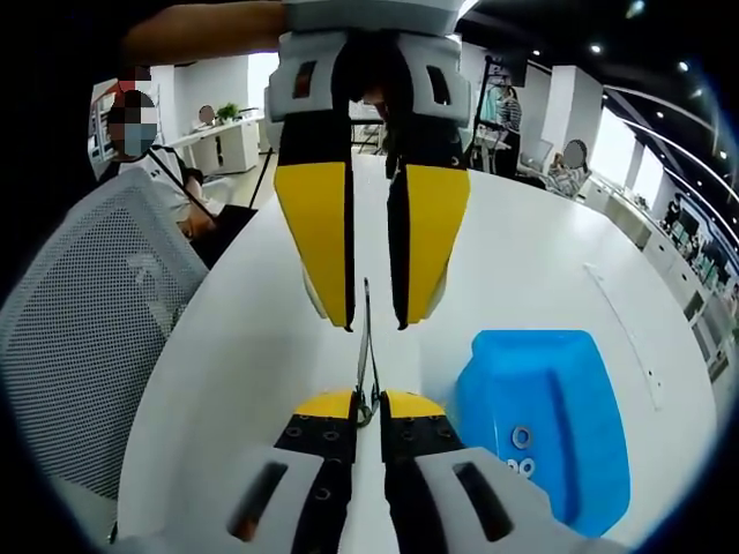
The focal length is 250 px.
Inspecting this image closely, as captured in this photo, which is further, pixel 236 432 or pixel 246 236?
pixel 246 236

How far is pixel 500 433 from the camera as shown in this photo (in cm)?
13.3

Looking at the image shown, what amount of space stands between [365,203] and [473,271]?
0.21 meters

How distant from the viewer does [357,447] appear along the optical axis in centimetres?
13.0

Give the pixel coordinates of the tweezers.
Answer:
(365, 347)

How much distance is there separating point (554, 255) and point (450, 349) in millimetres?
294

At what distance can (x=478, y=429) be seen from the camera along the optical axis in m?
0.12

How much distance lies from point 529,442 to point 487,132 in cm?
223.6

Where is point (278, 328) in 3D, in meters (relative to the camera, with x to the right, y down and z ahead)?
(-0.078, 0.039, 0.195)

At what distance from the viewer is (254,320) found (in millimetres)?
198

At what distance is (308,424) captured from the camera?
74mm

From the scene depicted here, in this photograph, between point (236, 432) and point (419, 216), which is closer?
point (419, 216)

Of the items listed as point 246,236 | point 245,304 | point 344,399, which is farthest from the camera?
point 246,236

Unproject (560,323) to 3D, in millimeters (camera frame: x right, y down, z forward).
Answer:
(218, 48, 216)

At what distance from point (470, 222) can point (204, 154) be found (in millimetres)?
3787

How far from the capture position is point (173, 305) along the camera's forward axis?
0.655 feet

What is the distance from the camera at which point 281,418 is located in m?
0.14

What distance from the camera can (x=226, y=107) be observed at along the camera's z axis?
7.628 ft
